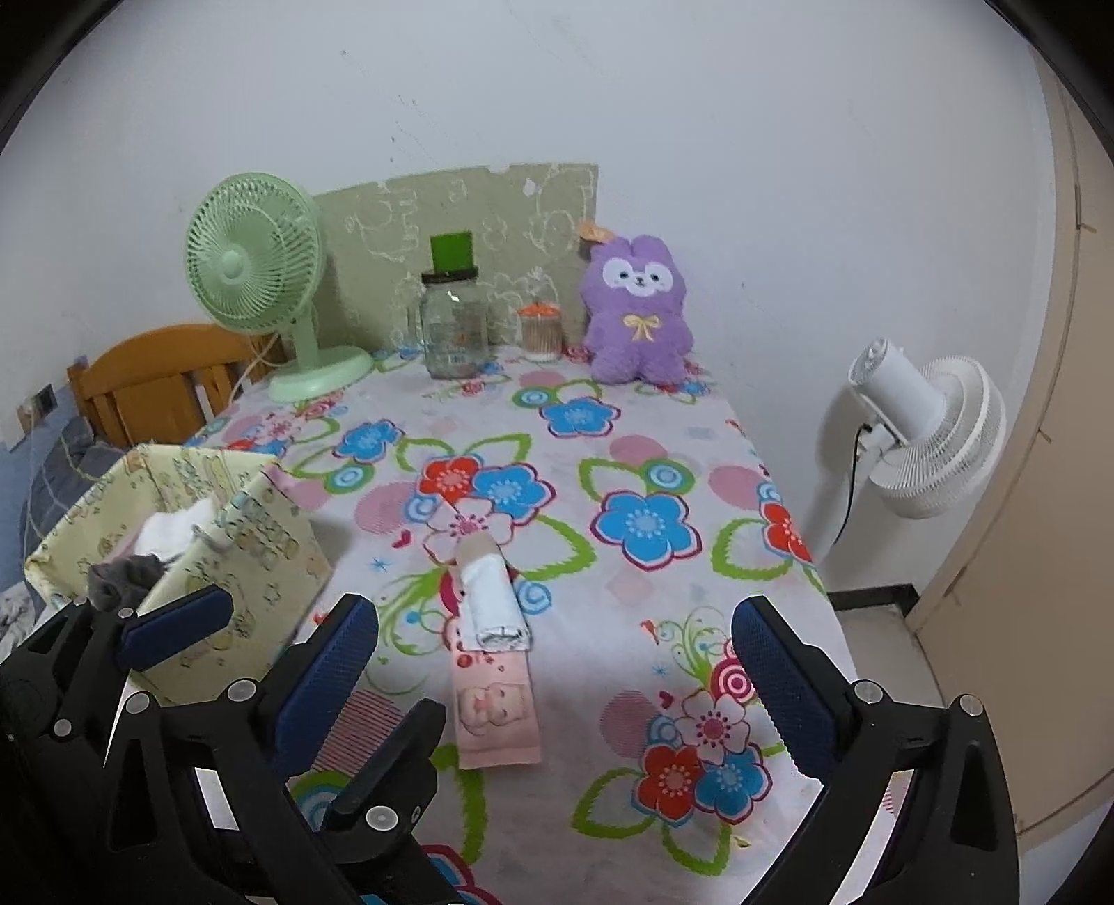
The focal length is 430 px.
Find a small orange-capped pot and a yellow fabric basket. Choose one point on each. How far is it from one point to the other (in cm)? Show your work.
Small orange-capped pot: pixel (540, 331), depth ≈ 55.3 cm
Yellow fabric basket: pixel (279, 537), depth ≈ 21.1 cm
Offset in the image plane ≈ 26.9 cm
Depth offset = 55.3 − 21.1 = 34.2 cm
Distance = √(offset in the image plane² + depth offset²) = √(26.9² + 34.2²) = 43.5 cm
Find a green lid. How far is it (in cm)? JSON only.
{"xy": [452, 253], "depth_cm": 45.0}
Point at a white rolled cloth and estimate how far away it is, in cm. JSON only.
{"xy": [491, 599], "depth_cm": 22.4}
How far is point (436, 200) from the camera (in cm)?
52.0
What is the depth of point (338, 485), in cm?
35.1
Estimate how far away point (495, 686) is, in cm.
19.7
